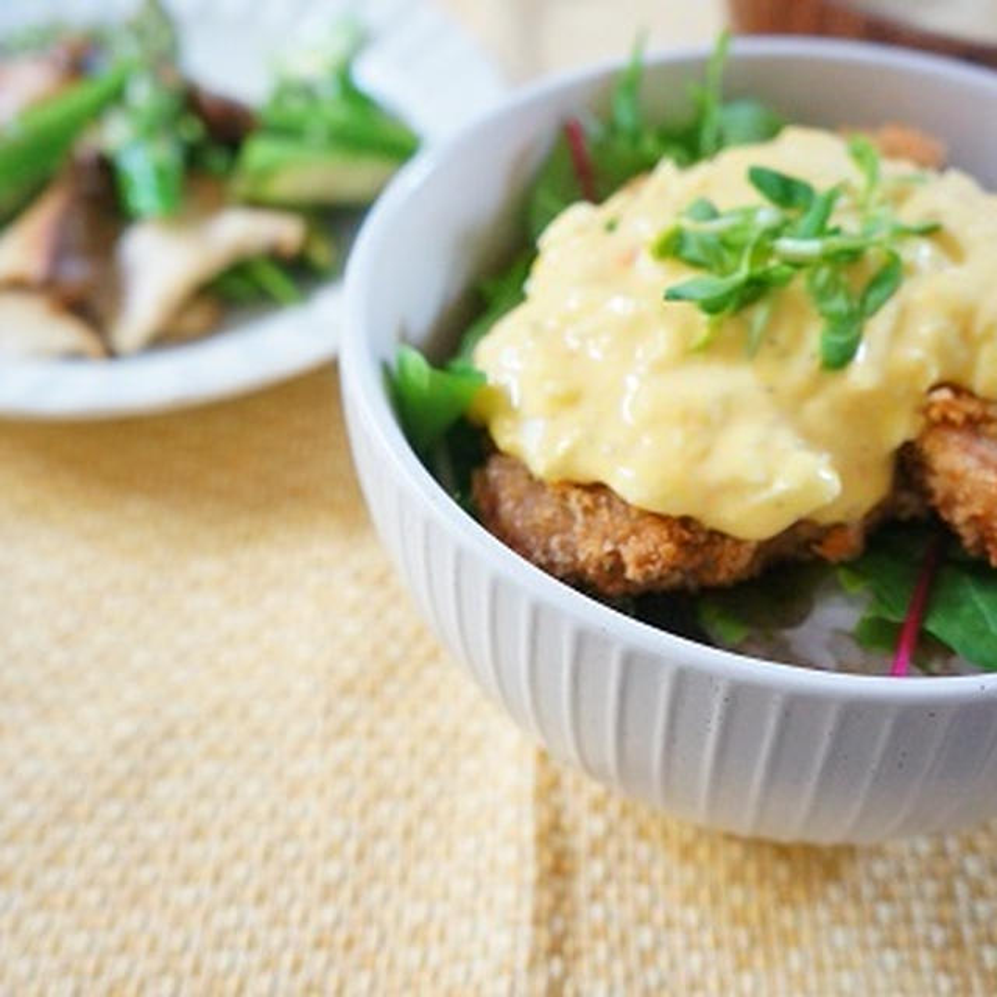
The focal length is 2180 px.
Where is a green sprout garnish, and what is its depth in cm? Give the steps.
Location: (792, 253)
Edge pixels: (658, 256), (938, 228)
Apparent span = √((938 − 658)² + (256 − 228)²) = 281 px
Actual span ≈ 4.7 cm
Depth = focal length × actual span ÷ apparent span = 2180 × 4.7 ÷ 281 = 36.5 cm
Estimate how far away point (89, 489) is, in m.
0.466
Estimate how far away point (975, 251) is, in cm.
36.9
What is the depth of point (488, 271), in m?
0.422
